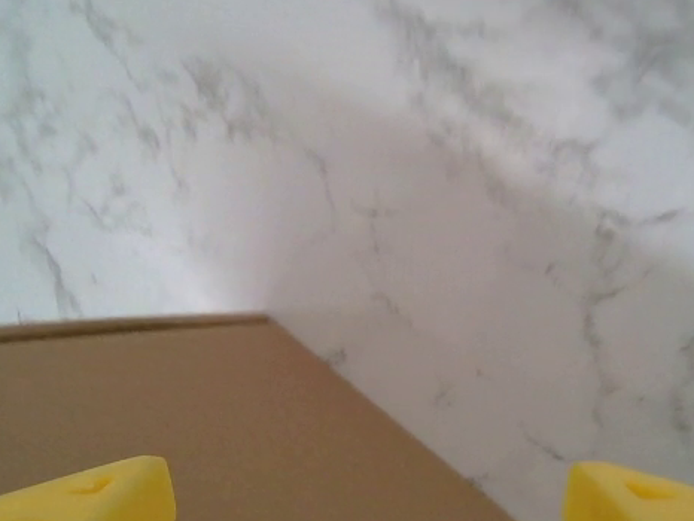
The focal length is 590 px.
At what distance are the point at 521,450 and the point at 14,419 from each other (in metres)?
0.177

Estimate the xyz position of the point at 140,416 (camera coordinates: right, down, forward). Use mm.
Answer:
(-64, 49, 185)

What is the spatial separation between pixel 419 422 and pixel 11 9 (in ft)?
1.507

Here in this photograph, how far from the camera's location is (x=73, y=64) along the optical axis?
1.377 feet

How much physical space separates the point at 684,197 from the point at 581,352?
2.63 inches

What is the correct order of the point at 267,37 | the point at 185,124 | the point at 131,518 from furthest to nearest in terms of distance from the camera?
the point at 185,124 → the point at 267,37 → the point at 131,518

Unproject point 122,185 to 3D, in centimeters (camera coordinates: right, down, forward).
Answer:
(-14.4, -4.8, 38.1)

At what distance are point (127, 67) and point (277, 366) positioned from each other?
24.2 cm

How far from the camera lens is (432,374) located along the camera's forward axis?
253 millimetres

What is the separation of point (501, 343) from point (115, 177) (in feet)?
0.900

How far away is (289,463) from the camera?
197 millimetres

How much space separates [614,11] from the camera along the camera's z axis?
21.9cm

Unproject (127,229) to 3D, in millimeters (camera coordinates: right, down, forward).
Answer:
(-139, -19, 375)

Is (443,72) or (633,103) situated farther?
(443,72)

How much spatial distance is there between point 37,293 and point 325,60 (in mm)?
281

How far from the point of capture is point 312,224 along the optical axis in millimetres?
294

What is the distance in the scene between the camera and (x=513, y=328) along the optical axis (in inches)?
9.22

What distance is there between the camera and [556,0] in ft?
0.759

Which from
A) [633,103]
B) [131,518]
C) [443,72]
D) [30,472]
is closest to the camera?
[131,518]

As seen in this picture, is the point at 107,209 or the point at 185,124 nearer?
the point at 185,124

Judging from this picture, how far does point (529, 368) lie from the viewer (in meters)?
0.229

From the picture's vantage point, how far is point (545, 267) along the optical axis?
0.228 metres

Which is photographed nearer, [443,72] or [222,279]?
[443,72]
